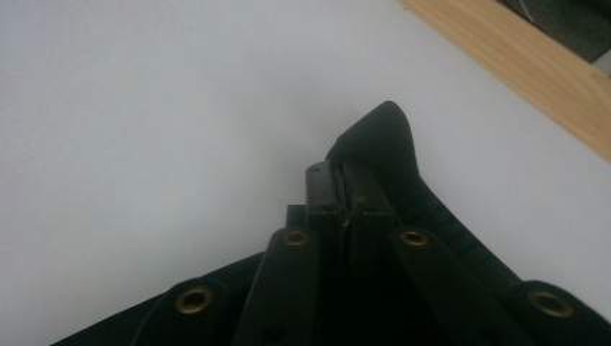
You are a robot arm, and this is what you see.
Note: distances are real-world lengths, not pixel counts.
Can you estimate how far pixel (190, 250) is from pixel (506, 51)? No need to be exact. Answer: 26 centimeters.
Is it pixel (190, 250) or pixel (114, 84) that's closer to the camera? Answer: Pixel (190, 250).
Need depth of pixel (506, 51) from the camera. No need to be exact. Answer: 23 centimeters.
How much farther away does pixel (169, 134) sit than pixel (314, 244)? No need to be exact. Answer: 9 centimeters.
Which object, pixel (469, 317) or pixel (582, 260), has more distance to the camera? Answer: Pixel (582, 260).
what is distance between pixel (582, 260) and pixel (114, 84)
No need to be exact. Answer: 25 centimeters.
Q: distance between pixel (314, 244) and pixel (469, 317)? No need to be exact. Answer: 3 centimeters.
